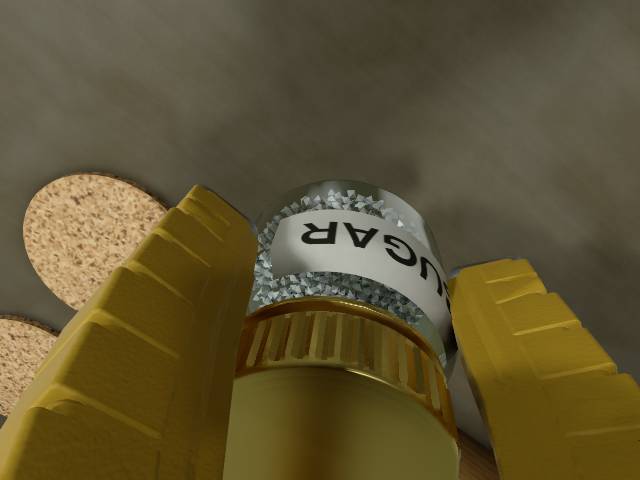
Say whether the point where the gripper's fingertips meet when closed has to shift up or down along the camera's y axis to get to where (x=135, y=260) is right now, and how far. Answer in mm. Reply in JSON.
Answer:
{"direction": "up", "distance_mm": 21}

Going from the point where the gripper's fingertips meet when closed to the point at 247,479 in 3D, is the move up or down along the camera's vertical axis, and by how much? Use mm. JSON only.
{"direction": "down", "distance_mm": 24}

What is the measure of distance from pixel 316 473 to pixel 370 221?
0.06 metres

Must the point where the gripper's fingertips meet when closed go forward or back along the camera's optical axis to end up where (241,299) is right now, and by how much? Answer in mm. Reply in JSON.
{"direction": "back", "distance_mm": 38}

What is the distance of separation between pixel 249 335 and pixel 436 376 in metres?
0.04

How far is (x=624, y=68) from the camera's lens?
20.8 cm

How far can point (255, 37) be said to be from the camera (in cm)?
21.7

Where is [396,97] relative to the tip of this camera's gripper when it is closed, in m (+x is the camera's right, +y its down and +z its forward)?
(0.031, -0.090, 0.090)

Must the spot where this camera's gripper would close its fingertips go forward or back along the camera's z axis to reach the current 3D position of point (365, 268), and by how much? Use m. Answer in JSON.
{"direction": "back", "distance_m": 0.026}

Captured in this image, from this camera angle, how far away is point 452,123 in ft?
0.74

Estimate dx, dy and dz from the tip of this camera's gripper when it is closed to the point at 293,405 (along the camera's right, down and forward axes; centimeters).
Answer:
(-0.8, 0.5, -4.6)

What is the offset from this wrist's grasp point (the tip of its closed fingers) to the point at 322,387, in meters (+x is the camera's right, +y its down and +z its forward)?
(-0.003, 0.001, -0.048)

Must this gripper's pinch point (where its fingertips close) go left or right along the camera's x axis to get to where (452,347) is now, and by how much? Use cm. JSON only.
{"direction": "right", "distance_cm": 2.8}

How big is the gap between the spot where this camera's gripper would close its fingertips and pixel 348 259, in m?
0.03

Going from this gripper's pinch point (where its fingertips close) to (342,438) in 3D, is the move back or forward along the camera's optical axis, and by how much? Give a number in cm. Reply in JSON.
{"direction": "back", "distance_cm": 4.3}

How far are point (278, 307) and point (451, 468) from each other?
4.5 centimetres

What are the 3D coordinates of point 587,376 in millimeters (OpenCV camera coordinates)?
(45, 23, 82)

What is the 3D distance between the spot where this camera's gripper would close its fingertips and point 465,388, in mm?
203

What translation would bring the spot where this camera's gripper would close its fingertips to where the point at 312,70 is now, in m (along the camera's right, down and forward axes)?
(-0.007, -0.102, 0.088)

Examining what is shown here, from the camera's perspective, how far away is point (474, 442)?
1.049 feet
